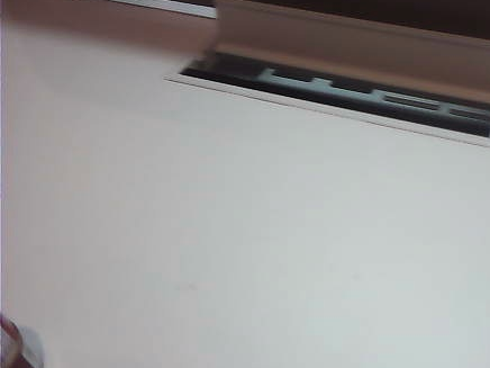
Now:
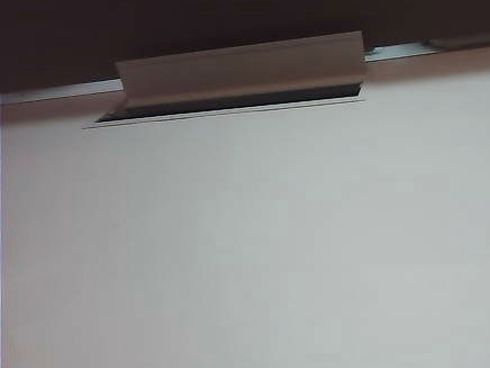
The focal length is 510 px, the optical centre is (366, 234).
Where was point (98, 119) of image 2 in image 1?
[184, 69]
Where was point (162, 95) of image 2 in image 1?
[257, 47]
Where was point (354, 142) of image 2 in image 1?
[479, 232]
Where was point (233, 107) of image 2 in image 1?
[338, 102]
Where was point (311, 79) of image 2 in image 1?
[435, 81]
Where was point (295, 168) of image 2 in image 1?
[404, 255]
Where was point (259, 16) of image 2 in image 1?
out of view
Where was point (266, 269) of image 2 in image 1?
out of view
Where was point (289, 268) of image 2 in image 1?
out of view
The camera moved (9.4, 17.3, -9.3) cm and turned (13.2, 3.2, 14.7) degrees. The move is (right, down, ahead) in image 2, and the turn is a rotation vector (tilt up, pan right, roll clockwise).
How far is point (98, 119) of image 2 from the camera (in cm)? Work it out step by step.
Match in image 1: (184, 69)
Lens distortion: small
Without the rotation = (184, 69) rotated by (-13.2, -3.2, -14.7) degrees = (138, 242)
Disparity in y = 242 − 119 = 123 px
Pixels from centre = 242 − 234 = 8 px
Depth = (focal length × move down − pixels from centre × move ahead) / disparity = (510 × 17.3 − 8 × (-9.3)) / 123 = (8823 − (-74.4)) / 123 = 8897.4 / 123 = 72.3 cm
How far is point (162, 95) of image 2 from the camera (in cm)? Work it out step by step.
Match in image 1: (257, 47)
Lens distortion: small
Without the rotation = (257, 47) rotated by (-13.2, -3.2, -14.7) degrees = (205, 204)
Disparity in y = 204 − 95 = 109 px
Pixels from centre = 204 − 234 = -30 px
Depth = (focal length × move down − pixels from centre × move ahead) / disparity = (510 × 17.3 − (-30) × (-9.3)) / 109 = (8823 − 279) / 109 = 8544 / 109 = 78.4 cm
